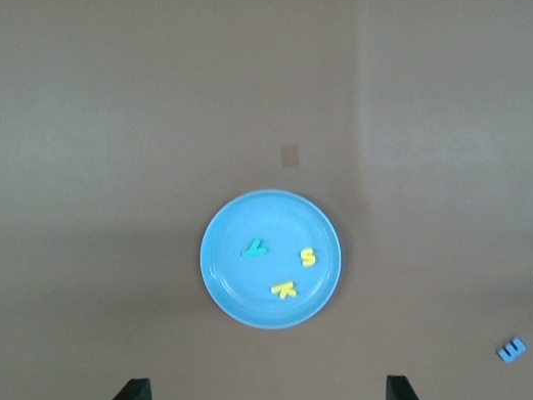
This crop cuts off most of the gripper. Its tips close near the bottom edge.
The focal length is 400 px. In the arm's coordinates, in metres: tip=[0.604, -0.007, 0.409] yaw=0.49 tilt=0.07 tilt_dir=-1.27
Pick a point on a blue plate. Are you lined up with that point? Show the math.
Blue plate: pixel (270, 246)
Where the gripper would land: (292, 234)
Offset right in the picture ≈ -0.031 m
Offset up in the picture ≈ -0.016 m
Picture right, in the arm's axes = (cos(yaw), sin(yaw)) = (cos(0.49), sin(0.49)) = (0.882, 0.471)
Picture up, in the arm's axes = (-sin(yaw), cos(yaw)) = (-0.471, 0.882)
Move = offset right · picture right + offset up · picture up = -0.031 · (0.882, 0.471) + (-0.016) · (-0.471, 0.882) = (-0.020, -0.029) m
New position = tip + move = (0.604, -0.007) + (-0.020, -0.029) = (0.584, -0.036) m
Length of the move = √((-0.020)² + (-0.029)²) = 0.035 m
Lined up (within 0.02 m)? 0.035 ≥ 0.02, so no
